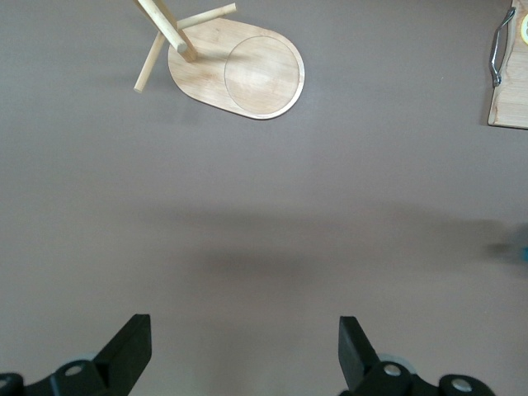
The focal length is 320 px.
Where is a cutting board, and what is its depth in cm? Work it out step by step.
Pixel: (508, 111)
Edges: (508, 24), (508, 126)
Apparent size = 126 - 24 = 102 px
Physical size ~ 15.8 cm
Distance = focal length * physical size / apparent size = 320 * 15.8 / 102 = 49.6 cm
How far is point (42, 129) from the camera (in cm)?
52.4
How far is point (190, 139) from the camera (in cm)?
53.0
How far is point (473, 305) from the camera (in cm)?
59.0
